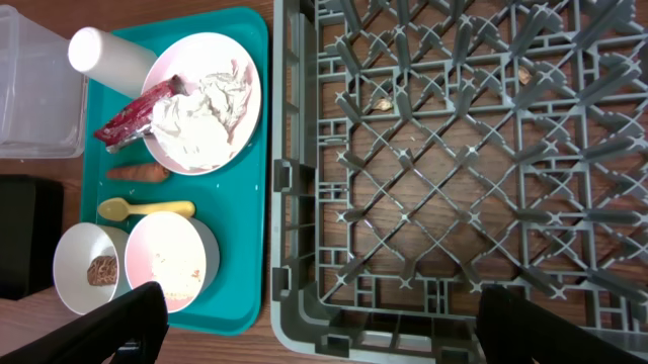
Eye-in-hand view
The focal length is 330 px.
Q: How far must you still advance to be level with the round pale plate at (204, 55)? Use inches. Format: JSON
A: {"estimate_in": 15.4}
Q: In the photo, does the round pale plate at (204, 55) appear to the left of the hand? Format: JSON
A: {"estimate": true}
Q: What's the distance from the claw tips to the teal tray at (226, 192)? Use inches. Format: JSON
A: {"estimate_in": 13.7}
